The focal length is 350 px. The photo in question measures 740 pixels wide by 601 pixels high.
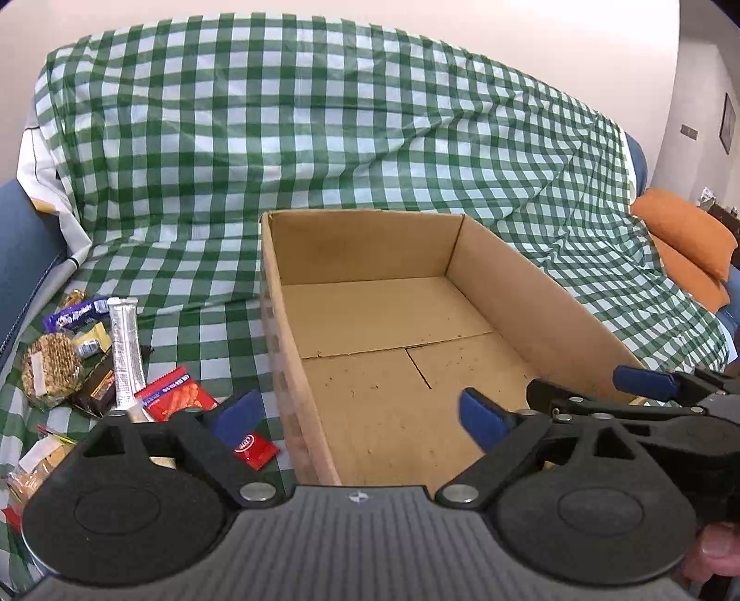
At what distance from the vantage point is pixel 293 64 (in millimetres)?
509

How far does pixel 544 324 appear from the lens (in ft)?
1.140

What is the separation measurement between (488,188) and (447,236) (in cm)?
32.2

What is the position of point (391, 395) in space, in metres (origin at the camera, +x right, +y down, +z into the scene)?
(0.029, 0.082, 0.320)

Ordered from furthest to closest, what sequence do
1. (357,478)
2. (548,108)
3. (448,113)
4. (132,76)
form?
1. (548,108)
2. (448,113)
3. (132,76)
4. (357,478)

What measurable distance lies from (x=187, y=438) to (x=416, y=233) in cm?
41.4

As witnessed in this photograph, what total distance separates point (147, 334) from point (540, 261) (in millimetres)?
750

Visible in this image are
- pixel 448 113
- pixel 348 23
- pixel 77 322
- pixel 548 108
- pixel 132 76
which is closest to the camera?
pixel 77 322

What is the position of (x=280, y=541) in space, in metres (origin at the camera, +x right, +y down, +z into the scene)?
(-0.013, 0.038, 0.047)

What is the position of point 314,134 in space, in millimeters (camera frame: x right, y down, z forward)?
(-86, -322, 575)

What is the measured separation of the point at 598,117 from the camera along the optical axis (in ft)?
2.747

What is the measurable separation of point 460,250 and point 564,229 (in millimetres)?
572

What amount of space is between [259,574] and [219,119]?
642 mm

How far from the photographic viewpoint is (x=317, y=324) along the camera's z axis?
1.261 ft

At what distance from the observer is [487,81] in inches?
25.73

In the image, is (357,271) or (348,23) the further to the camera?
(348,23)

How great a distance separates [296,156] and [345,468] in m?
0.519

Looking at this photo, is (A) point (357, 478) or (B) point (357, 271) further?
(B) point (357, 271)

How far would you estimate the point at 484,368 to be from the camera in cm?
36.4

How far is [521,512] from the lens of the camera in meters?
0.050

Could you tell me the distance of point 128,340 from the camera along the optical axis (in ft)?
1.012

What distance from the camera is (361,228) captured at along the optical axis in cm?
41.8

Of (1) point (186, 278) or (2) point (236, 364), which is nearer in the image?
(2) point (236, 364)
